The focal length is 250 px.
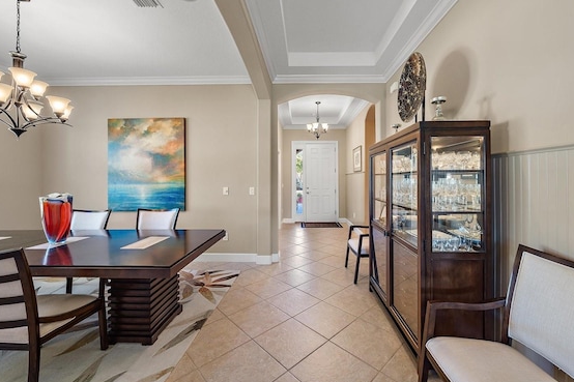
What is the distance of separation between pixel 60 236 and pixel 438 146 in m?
3.13

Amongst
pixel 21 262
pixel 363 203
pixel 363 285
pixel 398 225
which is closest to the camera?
pixel 21 262

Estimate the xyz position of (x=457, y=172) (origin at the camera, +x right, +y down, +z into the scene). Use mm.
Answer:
(1186, -132, 1625)

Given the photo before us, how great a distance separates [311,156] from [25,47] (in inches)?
223

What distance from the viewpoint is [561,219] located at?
1.19 m

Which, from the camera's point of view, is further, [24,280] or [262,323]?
[262,323]

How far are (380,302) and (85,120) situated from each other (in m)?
4.95

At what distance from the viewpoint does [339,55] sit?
3.24 metres

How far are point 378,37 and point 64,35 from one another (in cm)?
360

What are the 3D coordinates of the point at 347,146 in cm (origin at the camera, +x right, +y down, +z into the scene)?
(179, -131, 698)

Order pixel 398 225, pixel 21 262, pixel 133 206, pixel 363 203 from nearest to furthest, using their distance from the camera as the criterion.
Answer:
pixel 21 262
pixel 398 225
pixel 133 206
pixel 363 203

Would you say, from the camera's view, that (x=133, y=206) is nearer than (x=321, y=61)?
No

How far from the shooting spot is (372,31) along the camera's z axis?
8.97 feet

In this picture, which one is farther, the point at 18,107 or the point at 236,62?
the point at 236,62

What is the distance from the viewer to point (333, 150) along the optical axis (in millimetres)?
7139

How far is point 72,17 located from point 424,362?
4.09 meters

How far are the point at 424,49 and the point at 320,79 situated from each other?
1503 mm

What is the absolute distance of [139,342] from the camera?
6.94 ft

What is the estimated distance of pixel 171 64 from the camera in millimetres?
3510

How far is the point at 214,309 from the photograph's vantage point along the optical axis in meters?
2.59

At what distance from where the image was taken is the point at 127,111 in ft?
13.2

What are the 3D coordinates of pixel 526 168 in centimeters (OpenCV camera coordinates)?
(141, -14, 135)

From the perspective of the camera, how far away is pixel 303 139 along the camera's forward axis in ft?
23.5
